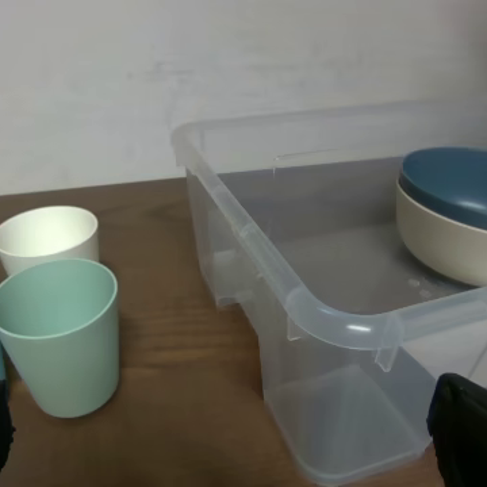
Scanning sideways across the image, starting from which edge, left or right, would the pale green cup at (x=53, y=303) turn up later?
(1) right (2) left
1

From the camera's own point of view, is the pale green cup at (x=53, y=303) toward its left or right?
(1) right (2) left
2

